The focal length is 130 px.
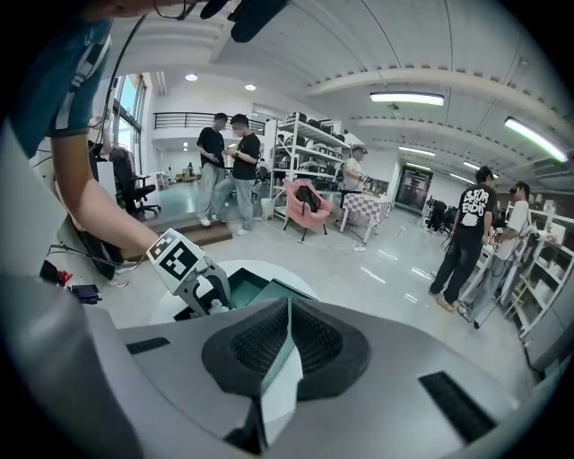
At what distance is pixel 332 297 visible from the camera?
1549 millimetres

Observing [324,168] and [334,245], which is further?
[324,168]

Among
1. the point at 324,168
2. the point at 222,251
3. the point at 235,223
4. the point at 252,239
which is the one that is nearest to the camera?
the point at 222,251

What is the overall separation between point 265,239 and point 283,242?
393 mm

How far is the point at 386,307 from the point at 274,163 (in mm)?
3793

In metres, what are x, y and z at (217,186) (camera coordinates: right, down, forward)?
(-1.396, -0.836, 2.441)

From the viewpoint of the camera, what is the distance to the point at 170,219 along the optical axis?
8.414 ft

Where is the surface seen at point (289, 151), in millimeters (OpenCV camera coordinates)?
(25, -1880, 2996)

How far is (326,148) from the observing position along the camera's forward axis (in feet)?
12.07

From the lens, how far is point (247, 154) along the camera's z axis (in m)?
2.10

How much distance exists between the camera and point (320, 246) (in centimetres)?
268.2

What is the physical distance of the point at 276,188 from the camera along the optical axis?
3.59 meters

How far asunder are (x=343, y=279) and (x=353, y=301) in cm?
40.2

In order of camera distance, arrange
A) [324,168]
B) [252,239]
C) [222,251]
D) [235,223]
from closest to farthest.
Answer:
[222,251], [252,239], [235,223], [324,168]

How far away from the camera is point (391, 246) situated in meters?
2.92

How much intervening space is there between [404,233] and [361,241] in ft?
8.08

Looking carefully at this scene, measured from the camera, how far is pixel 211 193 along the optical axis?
2515mm

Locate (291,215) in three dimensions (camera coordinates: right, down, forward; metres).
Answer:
(0.080, -0.293, 2.904)

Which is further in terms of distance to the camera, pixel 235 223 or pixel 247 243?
pixel 235 223

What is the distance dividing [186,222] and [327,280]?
2924 mm

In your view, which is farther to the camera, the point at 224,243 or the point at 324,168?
the point at 324,168

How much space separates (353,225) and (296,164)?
2459 mm

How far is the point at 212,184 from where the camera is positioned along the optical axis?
2.49m
